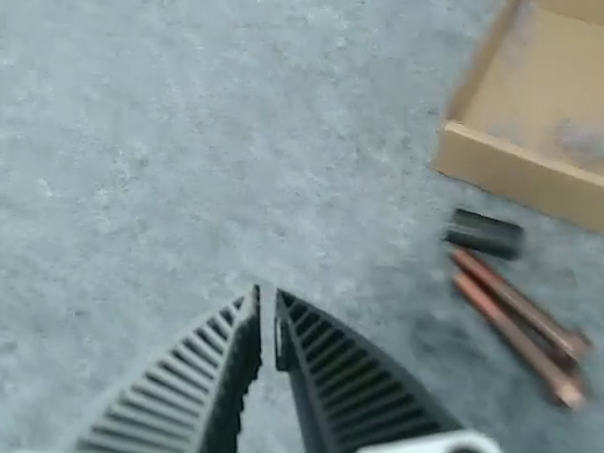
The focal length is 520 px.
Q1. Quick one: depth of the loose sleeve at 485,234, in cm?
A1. I'd say 23.8 centimetres.

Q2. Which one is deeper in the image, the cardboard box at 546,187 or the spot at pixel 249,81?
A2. The spot at pixel 249,81, it's more distant.

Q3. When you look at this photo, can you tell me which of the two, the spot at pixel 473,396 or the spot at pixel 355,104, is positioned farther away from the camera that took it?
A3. That would be the spot at pixel 355,104.

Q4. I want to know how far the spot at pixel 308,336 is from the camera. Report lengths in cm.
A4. Roughly 10.8 centimetres.

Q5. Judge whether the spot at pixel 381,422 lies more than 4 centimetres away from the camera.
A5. Yes

